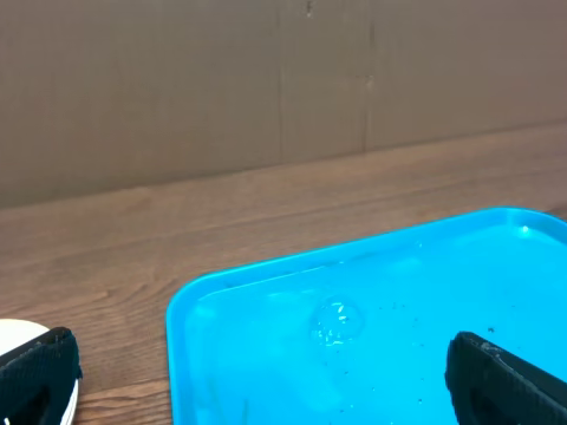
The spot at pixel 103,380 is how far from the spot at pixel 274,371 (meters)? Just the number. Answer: 0.132
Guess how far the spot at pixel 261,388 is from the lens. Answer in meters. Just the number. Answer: 0.272
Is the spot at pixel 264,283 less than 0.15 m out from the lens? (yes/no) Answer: no
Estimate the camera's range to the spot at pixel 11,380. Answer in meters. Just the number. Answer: 0.068
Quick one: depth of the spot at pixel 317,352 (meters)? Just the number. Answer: 0.298
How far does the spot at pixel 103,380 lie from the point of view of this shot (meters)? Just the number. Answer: 0.285
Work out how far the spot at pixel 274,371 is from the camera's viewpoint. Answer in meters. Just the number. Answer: 0.284
